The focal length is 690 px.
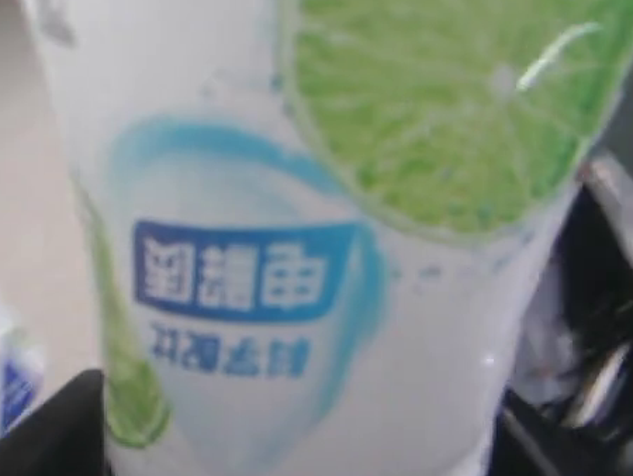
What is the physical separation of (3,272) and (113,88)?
0.825 ft

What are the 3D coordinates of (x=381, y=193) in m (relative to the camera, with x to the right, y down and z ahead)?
(0.007, -0.004, 0.070)

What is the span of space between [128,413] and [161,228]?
2.6 centimetres

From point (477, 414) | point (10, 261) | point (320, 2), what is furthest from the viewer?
point (10, 261)

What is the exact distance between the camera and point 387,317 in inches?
3.00

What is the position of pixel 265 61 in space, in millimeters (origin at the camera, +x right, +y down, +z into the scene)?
(-5, -16, 64)

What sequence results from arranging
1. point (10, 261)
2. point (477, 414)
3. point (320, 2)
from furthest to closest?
1. point (10, 261)
2. point (477, 414)
3. point (320, 2)

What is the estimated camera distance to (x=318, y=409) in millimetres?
78

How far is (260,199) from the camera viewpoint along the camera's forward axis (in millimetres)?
69

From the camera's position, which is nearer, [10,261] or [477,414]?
[477,414]

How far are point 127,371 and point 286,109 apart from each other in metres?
0.037

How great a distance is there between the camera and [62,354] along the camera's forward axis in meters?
0.307

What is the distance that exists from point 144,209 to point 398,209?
0.086ft

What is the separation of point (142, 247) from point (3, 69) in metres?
0.255

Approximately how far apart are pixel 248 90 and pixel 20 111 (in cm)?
26.2

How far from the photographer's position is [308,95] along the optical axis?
0.065 meters

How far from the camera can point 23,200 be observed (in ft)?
0.970

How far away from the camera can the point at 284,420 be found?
7.8cm

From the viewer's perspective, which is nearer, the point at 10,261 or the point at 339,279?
the point at 339,279

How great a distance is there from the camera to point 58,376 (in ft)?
0.996

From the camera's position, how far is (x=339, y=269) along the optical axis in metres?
0.072

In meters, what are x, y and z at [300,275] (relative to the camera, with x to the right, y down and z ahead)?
(-0.002, 0.004, 0.072)

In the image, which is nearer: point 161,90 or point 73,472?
point 161,90
